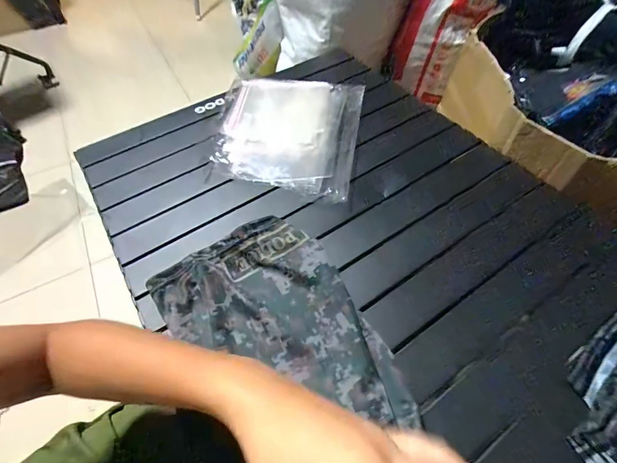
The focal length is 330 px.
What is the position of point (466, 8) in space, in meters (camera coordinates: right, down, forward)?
(0.340, -0.482, 0.711)

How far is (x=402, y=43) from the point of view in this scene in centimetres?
86.0

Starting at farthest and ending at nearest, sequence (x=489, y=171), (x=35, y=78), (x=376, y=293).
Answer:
(x=35, y=78) → (x=489, y=171) → (x=376, y=293)

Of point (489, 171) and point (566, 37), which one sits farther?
point (566, 37)

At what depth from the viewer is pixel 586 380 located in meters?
0.344

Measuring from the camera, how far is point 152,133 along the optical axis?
2.006ft

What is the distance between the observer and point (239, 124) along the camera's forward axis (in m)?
0.600

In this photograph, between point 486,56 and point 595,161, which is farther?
point 486,56

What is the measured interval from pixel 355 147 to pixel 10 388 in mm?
512

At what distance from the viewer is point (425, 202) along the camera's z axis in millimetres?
503

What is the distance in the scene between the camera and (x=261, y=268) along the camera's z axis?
436 millimetres

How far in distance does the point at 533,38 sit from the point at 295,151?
0.568 meters

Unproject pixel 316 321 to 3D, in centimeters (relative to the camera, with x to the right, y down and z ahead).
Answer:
(1.0, 10.8, 39.5)

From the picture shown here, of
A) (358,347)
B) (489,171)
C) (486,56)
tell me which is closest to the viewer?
(358,347)

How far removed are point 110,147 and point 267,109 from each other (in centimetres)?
28.4

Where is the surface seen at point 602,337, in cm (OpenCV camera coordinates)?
(32.8, 11.8, 36.8)

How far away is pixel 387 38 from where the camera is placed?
0.843 m

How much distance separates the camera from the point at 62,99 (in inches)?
56.20

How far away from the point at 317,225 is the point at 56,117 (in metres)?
1.400

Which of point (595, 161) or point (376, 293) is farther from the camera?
point (595, 161)

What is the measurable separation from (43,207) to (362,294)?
4.105 ft

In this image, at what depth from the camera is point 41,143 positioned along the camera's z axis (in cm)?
128.0

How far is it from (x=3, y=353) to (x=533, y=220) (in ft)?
1.975
